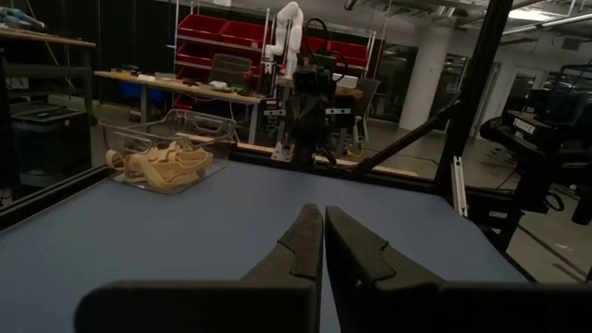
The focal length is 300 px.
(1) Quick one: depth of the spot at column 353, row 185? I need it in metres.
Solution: Roughly 0.732 m.
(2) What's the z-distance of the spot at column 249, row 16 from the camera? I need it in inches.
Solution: Roughly 147.5 in.
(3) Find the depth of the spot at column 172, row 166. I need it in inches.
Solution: Roughly 22.1 in.
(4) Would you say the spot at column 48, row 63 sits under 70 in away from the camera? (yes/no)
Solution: No.
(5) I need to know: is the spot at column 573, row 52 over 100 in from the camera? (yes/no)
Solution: Yes.
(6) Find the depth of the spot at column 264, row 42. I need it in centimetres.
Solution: Roughly 338.2 cm.
